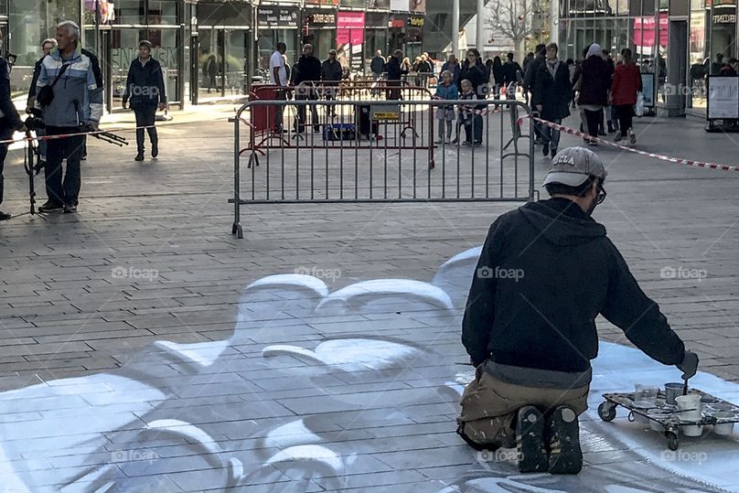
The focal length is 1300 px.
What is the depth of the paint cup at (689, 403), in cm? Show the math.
Edge pixels: (676, 402), (700, 402)
Real size ≈ 10.5 cm
Size in the image = 700 - 676 = 24 px
Distance = focal length × real size / size in the image = 1300 × 10.5 / 24 = 568.8 cm
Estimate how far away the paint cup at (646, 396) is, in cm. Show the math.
Edge pixels: (633, 392), (659, 392)
Real size ≈ 11.9 cm
Size in the image = 659 - 633 = 26 px
Distance = focal length × real size / size in the image = 1300 × 11.9 / 26 = 595.0 cm
